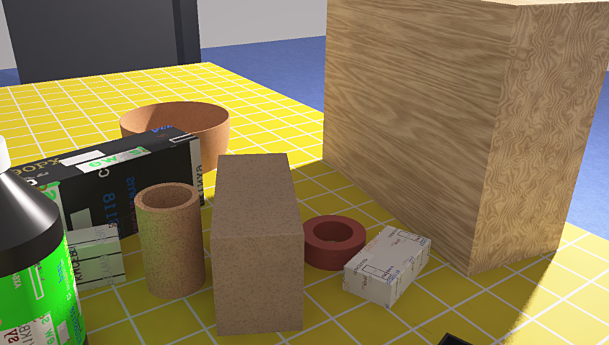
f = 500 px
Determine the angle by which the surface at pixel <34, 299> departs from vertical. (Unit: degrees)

approx. 0 degrees

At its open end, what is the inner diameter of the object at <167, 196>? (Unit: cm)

approx. 3.3 cm

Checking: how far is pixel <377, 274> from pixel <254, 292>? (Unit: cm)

approx. 8.8 cm

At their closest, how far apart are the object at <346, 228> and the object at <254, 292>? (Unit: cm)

approx. 0.7 cm

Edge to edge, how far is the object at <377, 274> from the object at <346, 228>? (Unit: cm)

approx. 0.6 cm

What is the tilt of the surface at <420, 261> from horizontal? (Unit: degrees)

approx. 90 degrees

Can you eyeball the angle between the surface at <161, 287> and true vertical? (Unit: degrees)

approx. 0 degrees

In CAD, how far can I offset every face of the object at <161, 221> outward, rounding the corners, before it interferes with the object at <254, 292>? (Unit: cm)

approx. 1.1 cm

